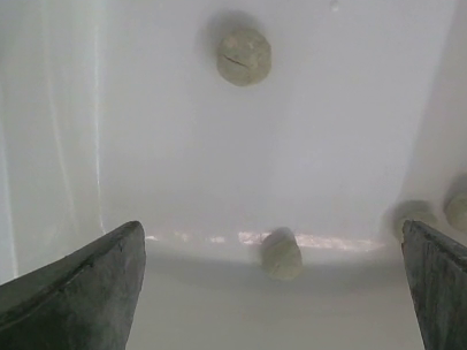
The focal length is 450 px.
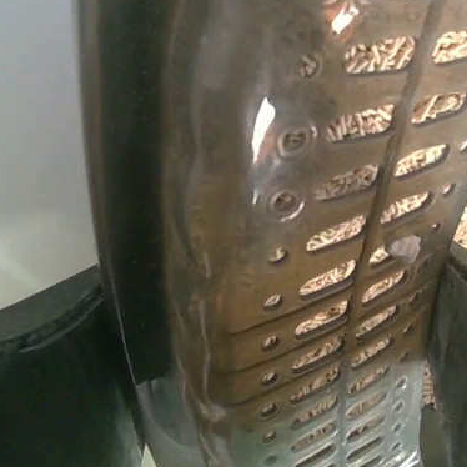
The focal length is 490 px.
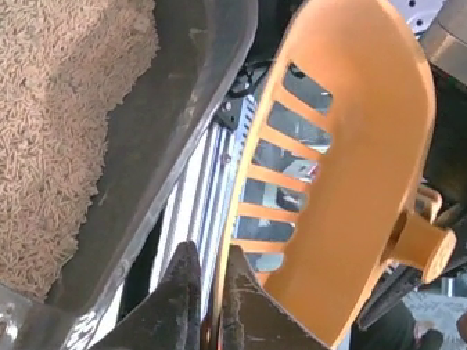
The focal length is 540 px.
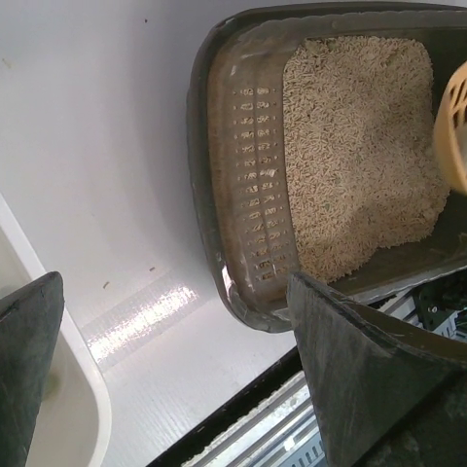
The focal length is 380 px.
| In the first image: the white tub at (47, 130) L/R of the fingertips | Left |
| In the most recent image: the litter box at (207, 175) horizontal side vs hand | Right |
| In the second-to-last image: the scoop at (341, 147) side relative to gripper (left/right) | Right |
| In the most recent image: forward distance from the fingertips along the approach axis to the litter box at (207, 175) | 127 mm |
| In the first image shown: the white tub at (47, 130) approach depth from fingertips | 87 mm |
